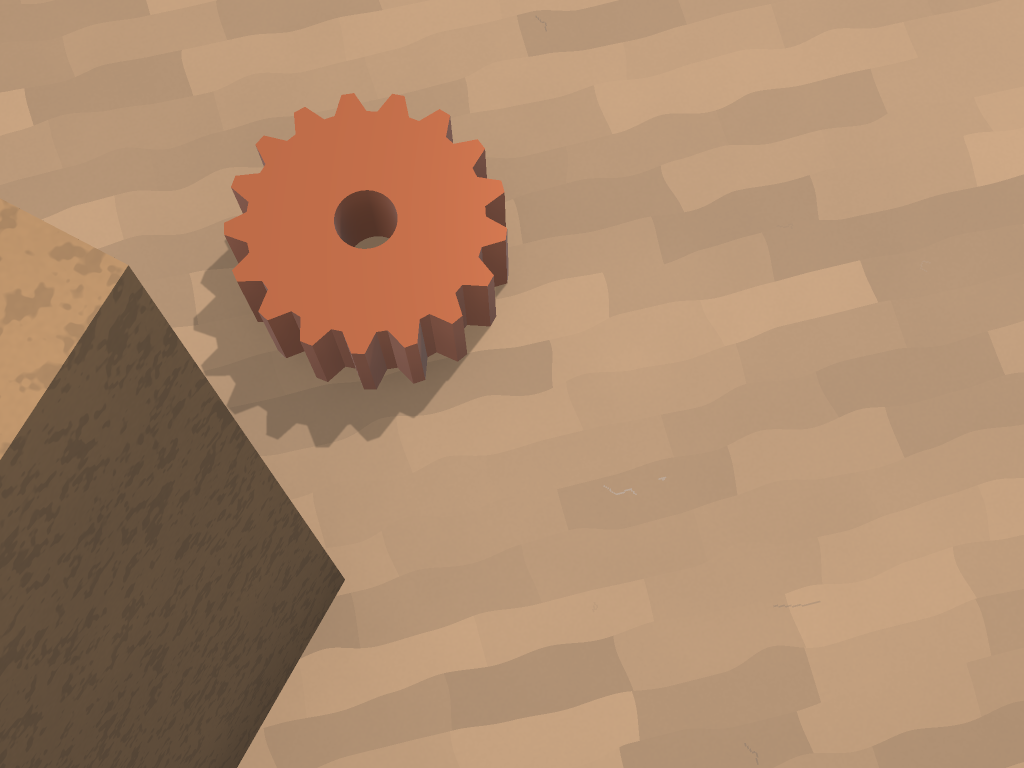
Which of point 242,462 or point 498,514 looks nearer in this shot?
point 242,462

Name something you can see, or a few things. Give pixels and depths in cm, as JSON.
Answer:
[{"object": "gear", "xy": [358, 201], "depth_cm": 30.4}]

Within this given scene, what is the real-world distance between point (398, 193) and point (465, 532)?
0.070 meters

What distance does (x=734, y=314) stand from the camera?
1.036 ft

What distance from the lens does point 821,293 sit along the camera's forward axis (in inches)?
12.48

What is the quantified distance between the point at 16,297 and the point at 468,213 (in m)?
0.167

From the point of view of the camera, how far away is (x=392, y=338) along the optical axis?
11.51 inches

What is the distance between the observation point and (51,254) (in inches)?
5.43

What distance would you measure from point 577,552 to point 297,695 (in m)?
0.062

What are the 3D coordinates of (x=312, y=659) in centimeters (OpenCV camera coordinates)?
(-4.0, 5.5, 29.5)

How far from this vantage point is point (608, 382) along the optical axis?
312mm

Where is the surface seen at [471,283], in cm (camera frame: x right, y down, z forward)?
(-0.8, -2.0, 29.3)

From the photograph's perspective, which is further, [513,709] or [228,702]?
[513,709]

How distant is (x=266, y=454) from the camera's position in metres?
0.308

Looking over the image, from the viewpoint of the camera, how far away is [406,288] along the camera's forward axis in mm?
293

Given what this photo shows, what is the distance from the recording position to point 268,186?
30.0cm

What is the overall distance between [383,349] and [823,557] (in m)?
0.098
